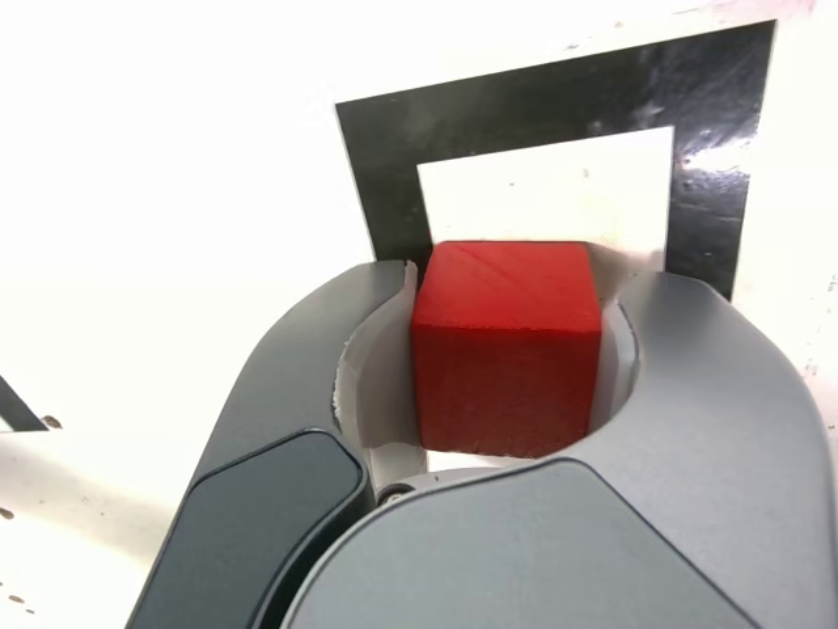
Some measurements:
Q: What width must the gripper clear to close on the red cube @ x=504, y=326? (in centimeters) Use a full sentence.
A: The width of the red cube @ x=504, y=326 is 3.8 centimetres.
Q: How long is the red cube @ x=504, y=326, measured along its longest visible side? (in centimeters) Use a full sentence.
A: Taking its longest dimension, the red cube @ x=504, y=326 measures about 5.4 centimetres.
